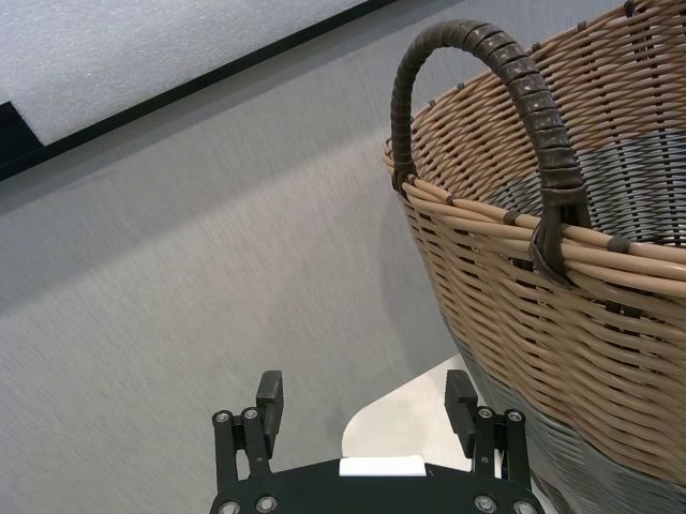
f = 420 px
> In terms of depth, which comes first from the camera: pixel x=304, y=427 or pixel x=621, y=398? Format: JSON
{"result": "pixel x=621, y=398"}
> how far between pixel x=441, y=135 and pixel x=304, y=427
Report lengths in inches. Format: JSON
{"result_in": 18.7}
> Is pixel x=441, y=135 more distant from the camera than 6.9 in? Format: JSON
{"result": true}
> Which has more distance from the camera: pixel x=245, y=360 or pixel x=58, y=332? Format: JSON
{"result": "pixel x=245, y=360"}
